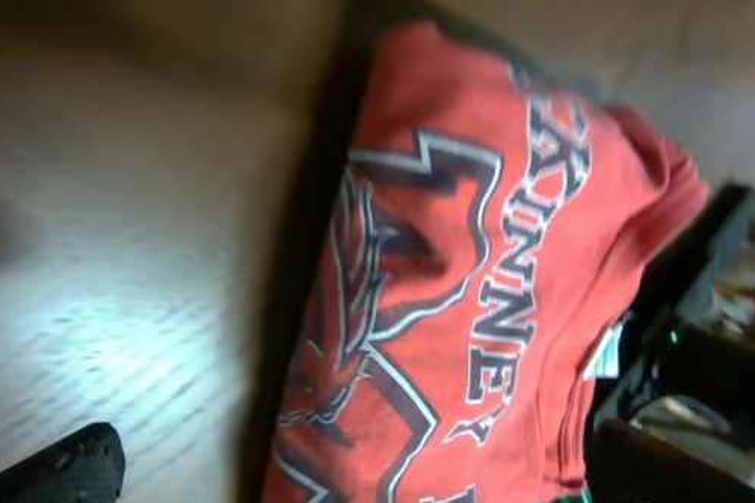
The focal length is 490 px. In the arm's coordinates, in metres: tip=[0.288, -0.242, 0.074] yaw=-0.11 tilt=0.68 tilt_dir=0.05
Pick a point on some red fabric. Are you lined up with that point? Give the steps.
Red fabric: at (518, 194)
Going straight down, the gripper lands at: (186, 303)
Offset right in the image ≈ 0.100 m
Offset up in the image ≈ 0.033 m
Image right, in the arm's axes = (cos(yaw), sin(yaw)) = (cos(-0.11), sin(-0.11)) = (0.994, -0.110)
Image up, in the arm's axes = (-sin(yaw), cos(yaw)) = (0.110, 0.994)
Move = offset right · image right + offset up · image up = 0.100 · (0.994, -0.110) + 0.033 · (0.110, 0.994) = (0.103, 0.022) m
New position = tip + move = (0.288, -0.242) + (0.103, 0.022) = (0.391, -0.220) m
Length of the move = √(0.103² + 0.022²) = 0.105 m
Lined up (within 0.02 m)? 0.105 ≥ 0.02, so no
